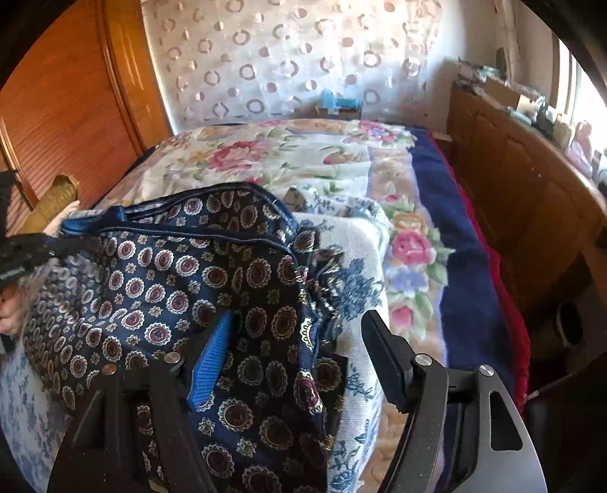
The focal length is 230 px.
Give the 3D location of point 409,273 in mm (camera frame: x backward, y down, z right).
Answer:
(-438, 47, 228)

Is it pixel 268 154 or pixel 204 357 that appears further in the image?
pixel 268 154

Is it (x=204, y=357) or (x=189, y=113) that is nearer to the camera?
(x=204, y=357)

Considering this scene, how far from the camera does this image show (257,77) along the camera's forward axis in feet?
4.535

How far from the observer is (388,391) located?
0.072 meters

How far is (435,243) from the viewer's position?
0.477 meters

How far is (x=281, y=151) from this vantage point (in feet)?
2.820

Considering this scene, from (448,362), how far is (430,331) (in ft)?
0.227

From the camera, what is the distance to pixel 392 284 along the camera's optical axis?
0.429 m

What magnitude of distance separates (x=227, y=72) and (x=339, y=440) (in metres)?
2.028

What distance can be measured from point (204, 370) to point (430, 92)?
76.22 inches

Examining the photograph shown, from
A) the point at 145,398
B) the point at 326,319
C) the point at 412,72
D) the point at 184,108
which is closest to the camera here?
the point at 145,398

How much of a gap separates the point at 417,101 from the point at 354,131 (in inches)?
36.49

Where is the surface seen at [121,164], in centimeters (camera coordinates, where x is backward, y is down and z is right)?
(-89.6, -45.3, -91.4)

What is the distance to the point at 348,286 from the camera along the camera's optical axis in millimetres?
141

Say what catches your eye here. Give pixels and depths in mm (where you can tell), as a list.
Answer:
- wooden headboard (68, 113)
- yellow cushion (52, 197)
- shorts (182, 273): 136 mm
- towel (360, 265): 150 mm

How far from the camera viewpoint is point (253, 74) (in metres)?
1.369

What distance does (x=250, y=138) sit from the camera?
3.192 ft
